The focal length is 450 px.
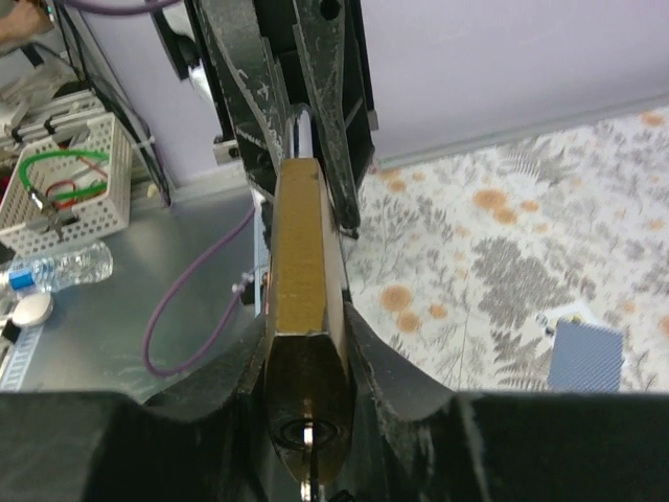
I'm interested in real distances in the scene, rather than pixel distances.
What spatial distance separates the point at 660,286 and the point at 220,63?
1.813ft

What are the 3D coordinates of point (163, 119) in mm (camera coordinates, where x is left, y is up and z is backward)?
(288, 221, -746)

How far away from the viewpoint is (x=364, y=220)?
27.08 inches

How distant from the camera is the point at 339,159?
153mm

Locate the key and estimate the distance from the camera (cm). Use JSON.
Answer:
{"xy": [309, 445], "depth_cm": 9.0}

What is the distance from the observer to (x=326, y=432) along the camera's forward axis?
0.288ft

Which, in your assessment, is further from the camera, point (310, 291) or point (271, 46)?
point (271, 46)

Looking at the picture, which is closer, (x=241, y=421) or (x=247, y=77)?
(x=241, y=421)

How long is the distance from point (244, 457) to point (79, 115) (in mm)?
1241

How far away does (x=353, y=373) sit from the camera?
95 millimetres

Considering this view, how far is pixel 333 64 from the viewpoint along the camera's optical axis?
16.0 centimetres

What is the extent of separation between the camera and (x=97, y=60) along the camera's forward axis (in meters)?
0.647

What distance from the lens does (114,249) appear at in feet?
2.456

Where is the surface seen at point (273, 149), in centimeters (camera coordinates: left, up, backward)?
(2.1, 3.5, -15.6)

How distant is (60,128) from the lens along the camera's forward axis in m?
1.081

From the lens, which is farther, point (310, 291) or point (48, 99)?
point (48, 99)

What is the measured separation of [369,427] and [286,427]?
0.85 inches

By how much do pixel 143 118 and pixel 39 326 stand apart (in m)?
0.369
